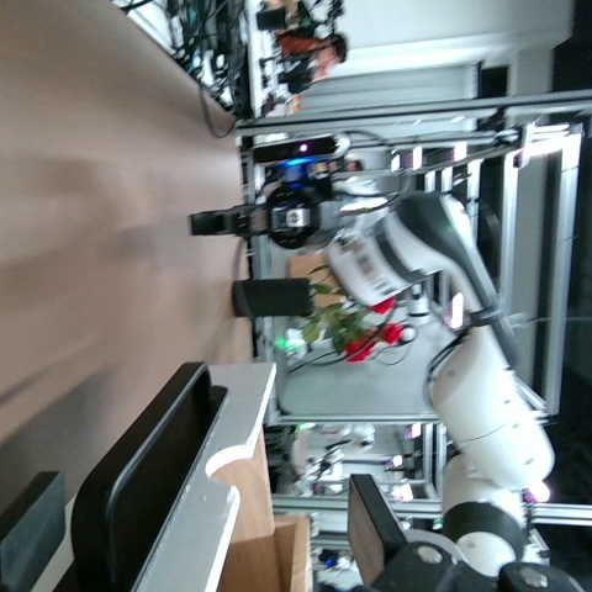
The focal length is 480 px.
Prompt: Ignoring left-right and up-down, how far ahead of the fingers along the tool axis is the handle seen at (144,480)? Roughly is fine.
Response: It's 0.05m.

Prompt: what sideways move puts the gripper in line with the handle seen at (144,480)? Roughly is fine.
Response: 0.03m to the left.

